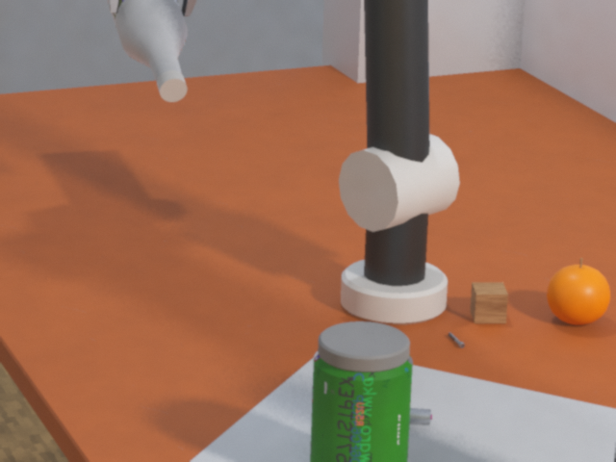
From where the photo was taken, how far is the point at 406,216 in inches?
85.79

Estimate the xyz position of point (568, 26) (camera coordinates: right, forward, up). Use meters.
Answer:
(0.359, 2.976, 0.282)

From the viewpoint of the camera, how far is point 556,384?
6.844 ft

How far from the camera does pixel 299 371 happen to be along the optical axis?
2.093 m

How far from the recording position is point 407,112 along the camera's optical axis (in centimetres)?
215.9

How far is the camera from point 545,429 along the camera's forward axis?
78.23 inches

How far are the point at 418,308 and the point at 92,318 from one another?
1.092ft

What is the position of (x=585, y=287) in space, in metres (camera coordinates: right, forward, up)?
(0.282, 2.194, -0.057)

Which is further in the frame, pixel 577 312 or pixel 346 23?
pixel 346 23

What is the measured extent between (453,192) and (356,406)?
1.524 ft

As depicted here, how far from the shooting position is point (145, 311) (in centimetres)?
222.5

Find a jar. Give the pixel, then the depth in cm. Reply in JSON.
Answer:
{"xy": [361, 394], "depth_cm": 180.0}

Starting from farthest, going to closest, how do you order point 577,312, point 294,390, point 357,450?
point 577,312, point 294,390, point 357,450

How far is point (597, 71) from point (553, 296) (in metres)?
0.776

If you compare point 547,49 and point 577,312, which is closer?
point 577,312

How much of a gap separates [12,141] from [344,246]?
0.537 metres

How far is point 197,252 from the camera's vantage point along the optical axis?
238.7 cm

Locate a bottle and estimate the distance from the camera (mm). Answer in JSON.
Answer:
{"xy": [155, 40], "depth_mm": 2373}

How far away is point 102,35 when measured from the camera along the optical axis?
4.513 meters
